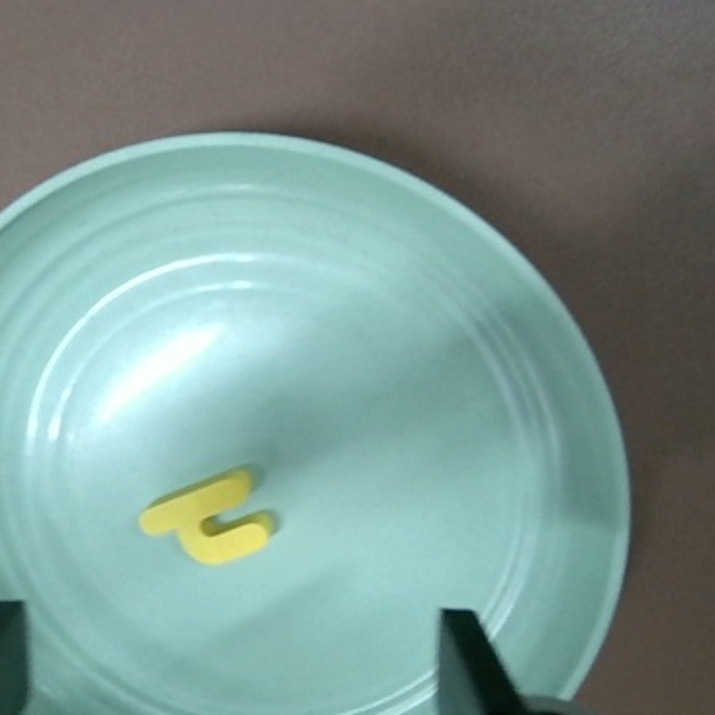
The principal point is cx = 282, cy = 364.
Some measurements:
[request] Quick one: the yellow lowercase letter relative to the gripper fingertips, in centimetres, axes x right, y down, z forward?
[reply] (-1.1, -1.8, 5.7)
